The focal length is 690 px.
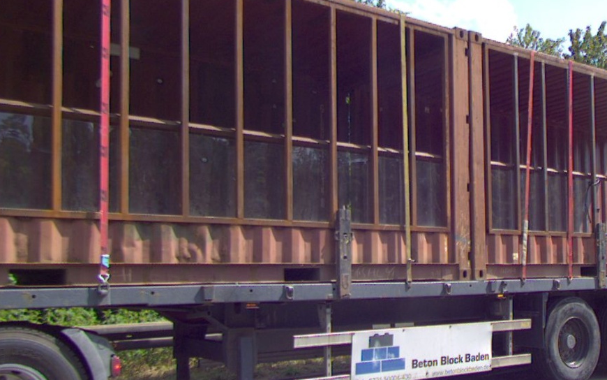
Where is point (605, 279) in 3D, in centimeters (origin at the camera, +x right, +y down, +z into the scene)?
(371, 105, 801)

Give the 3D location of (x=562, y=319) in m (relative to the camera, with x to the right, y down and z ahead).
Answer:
(3.02, 1.45, 7.65)

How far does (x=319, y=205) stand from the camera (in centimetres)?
905

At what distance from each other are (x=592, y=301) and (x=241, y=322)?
499cm

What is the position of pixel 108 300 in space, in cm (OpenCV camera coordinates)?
(-138, 78, 527)

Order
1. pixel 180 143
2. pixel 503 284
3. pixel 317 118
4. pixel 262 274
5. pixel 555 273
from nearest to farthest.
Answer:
pixel 262 274 < pixel 503 284 < pixel 555 273 < pixel 180 143 < pixel 317 118

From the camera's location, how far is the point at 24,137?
7514 mm

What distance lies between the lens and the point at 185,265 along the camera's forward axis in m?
5.68

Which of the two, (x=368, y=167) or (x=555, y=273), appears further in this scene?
(x=368, y=167)

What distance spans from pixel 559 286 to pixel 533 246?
59 cm

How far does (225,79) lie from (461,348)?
4.13 metres

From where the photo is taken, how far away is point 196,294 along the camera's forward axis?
5598mm

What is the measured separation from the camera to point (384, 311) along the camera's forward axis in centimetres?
711

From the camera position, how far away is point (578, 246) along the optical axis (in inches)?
312

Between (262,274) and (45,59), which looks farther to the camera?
(45,59)

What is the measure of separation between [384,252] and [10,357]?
10.4 feet

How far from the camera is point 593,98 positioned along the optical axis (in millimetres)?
10094

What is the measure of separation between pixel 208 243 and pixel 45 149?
2.75 m

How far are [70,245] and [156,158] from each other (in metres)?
2.96

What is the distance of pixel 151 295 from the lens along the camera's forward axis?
543 cm

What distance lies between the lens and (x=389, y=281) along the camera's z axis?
22.1 ft

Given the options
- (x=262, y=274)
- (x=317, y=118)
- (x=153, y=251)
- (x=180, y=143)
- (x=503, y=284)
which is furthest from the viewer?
(x=317, y=118)

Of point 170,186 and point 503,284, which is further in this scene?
point 170,186
